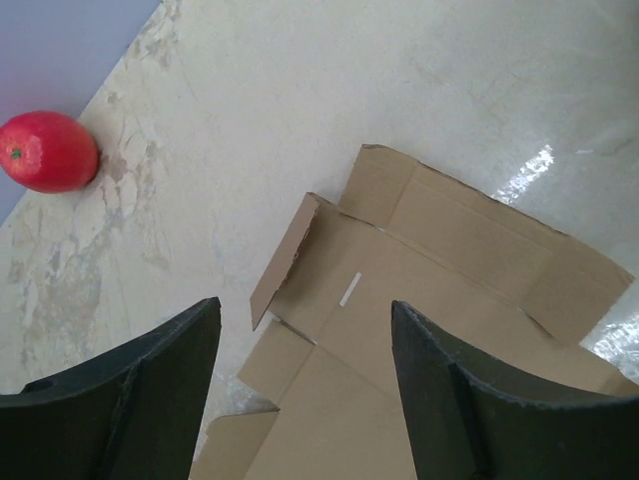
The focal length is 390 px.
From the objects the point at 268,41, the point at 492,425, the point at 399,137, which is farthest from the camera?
the point at 268,41

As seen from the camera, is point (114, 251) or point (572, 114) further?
point (114, 251)

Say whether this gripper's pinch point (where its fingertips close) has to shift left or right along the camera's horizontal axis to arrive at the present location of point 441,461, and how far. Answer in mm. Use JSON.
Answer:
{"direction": "right", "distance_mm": 34}

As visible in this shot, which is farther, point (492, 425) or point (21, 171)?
point (21, 171)

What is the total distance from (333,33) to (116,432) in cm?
31.8

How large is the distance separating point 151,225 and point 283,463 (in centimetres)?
24.1

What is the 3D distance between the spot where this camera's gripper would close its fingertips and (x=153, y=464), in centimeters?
7.2

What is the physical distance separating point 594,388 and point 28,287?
532mm

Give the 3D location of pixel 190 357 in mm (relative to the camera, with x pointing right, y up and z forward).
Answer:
(-40, -34, 114)

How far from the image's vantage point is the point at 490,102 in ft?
0.88

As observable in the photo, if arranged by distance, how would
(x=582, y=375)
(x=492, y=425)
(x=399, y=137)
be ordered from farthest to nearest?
(x=399, y=137) → (x=582, y=375) → (x=492, y=425)

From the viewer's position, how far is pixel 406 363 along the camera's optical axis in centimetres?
12.1

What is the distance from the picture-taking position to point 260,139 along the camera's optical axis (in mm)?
331

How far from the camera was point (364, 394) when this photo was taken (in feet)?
0.95

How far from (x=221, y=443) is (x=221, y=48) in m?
0.35

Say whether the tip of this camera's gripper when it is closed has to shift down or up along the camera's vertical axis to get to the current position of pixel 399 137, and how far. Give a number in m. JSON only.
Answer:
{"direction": "up", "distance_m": 0.103}

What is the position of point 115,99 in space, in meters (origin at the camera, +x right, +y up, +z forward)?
(-0.215, 0.147, 0.394)

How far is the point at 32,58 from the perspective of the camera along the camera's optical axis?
348 millimetres

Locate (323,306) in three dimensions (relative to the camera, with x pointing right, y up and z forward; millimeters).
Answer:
(-1, -49, 303)

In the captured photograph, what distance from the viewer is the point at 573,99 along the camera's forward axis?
0.25 meters

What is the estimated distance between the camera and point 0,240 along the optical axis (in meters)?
0.45

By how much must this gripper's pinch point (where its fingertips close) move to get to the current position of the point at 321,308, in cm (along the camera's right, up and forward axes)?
(0.5, -2.6, 15.6)

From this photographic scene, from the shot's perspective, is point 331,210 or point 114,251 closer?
point 331,210

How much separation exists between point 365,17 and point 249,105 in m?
0.12

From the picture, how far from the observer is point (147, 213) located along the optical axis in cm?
37.1

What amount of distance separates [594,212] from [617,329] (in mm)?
73

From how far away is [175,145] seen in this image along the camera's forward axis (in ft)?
1.19
